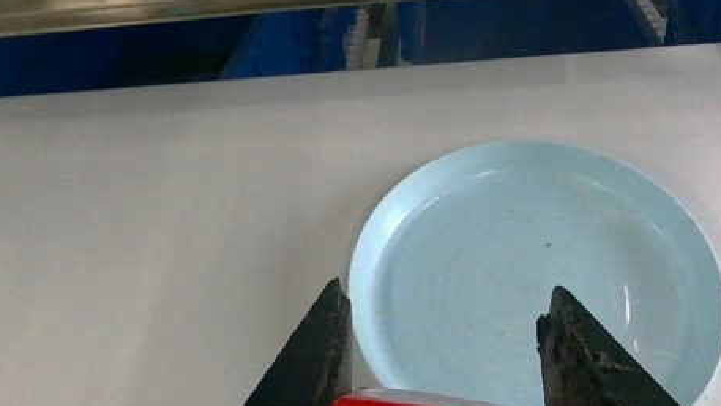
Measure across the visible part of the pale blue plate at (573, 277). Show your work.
Physical size: about 18.6 cm
Endpoints: (349, 277), (720, 277)
Apparent size = 720 - 349 = 371 px
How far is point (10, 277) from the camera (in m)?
0.382
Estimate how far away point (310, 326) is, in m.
0.083
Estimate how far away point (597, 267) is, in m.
0.334
